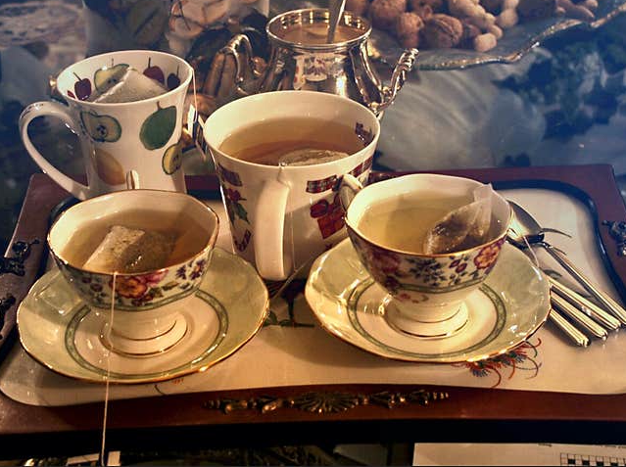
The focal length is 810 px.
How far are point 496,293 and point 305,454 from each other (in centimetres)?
15

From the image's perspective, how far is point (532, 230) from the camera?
1.95 ft

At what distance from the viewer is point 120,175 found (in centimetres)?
56

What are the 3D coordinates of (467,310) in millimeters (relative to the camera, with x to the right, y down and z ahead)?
(94, 47, 497)

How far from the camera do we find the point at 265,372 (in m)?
0.48

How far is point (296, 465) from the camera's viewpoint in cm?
46

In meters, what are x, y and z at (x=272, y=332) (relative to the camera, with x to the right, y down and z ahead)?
(-0.02, 0.06, 0.51)

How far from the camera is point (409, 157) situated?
0.72 m

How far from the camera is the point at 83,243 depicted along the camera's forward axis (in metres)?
0.48

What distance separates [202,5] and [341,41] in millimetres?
181

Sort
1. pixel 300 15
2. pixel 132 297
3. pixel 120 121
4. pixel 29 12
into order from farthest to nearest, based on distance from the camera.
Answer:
pixel 29 12 → pixel 300 15 → pixel 120 121 → pixel 132 297

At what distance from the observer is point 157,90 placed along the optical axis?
22.4 inches

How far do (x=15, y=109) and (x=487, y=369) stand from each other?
559mm

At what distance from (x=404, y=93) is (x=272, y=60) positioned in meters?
0.17

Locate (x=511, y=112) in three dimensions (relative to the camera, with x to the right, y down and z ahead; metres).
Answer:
(0.19, -0.12, 0.77)

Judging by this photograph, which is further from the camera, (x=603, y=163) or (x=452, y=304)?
(x=603, y=163)

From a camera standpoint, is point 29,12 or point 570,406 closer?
point 570,406

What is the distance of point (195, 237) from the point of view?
479 millimetres

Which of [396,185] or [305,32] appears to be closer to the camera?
[396,185]

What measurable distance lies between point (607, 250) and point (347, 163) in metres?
0.21

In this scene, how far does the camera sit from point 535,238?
0.59 metres

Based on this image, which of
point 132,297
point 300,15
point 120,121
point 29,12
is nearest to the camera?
point 132,297

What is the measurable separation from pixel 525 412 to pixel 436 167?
0.30 meters
